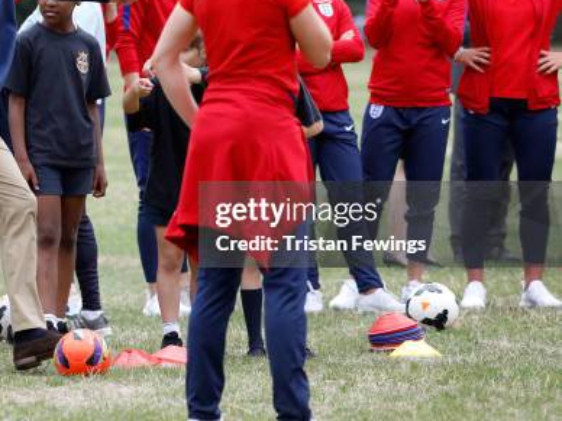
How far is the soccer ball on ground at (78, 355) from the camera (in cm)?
1403.9
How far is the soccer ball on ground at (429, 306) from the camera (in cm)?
1657.8
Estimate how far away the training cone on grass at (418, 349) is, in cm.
1494.5
